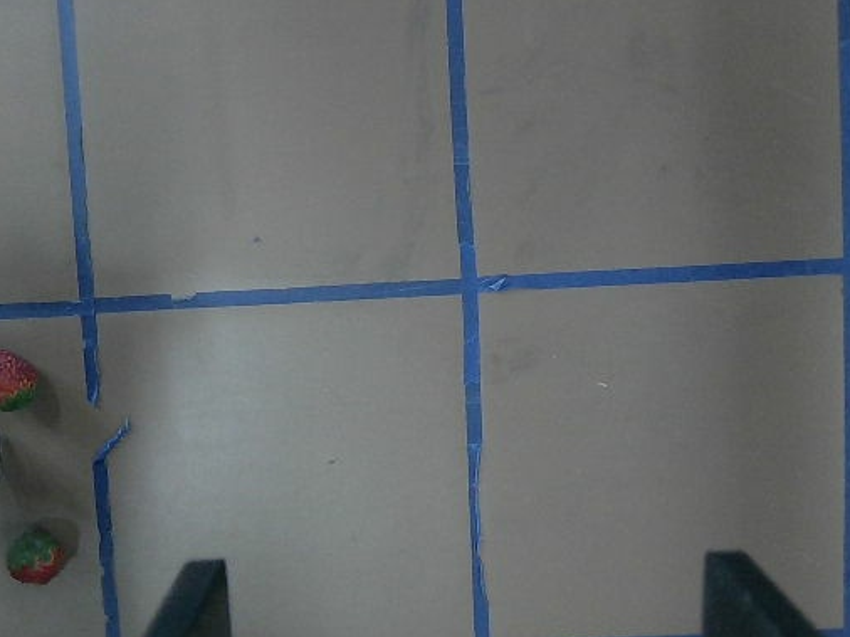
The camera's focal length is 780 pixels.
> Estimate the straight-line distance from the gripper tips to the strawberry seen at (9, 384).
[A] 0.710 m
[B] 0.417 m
B
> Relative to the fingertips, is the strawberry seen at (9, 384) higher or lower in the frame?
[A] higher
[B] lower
A
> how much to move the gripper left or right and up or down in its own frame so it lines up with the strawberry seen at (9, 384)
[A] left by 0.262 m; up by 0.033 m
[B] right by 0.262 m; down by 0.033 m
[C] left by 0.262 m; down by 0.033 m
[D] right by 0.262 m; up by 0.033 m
C
